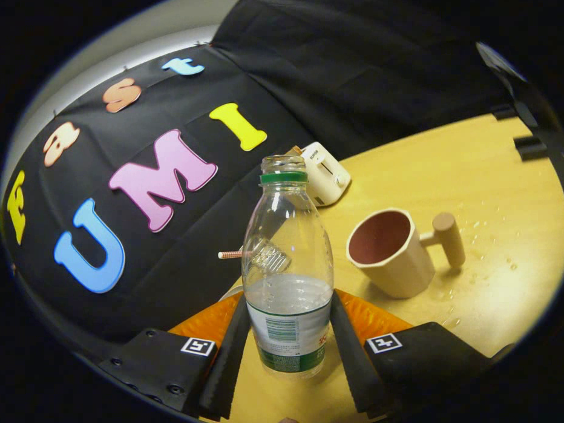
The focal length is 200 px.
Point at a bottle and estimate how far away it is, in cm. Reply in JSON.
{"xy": [287, 259], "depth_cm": 10.5}
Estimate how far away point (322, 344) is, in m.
0.116
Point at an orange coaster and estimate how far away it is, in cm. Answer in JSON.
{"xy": [208, 324], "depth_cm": 9.0}
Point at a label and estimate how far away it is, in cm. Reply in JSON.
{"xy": [289, 341], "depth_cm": 10.1}
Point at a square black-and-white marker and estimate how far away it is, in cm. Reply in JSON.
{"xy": [196, 346], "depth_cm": 6.0}
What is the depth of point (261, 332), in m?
0.107
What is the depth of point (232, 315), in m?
0.103
